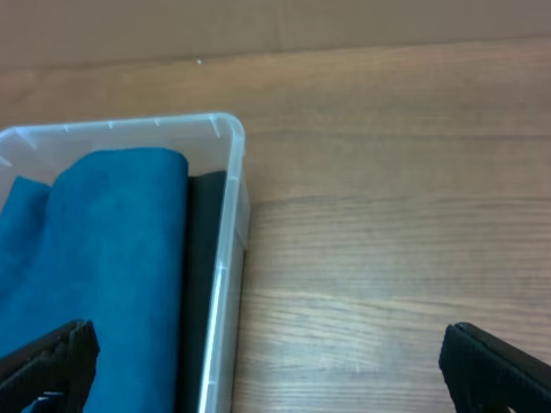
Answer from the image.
farther target (point (x=70, y=163), point (x=129, y=244)): point (x=70, y=163)
point (x=138, y=386) z distance from camera: 25.9 centimetres
depth at point (x=158, y=353): 27.4 centimetres
point (x=347, y=366) camera distance: 36.4 centimetres
depth order point (x=526, y=95) vs point (x=111, y=46) - farther: point (x=111, y=46)
measured distance point (x=347, y=366) to point (x=111, y=46): 58.9 centimetres
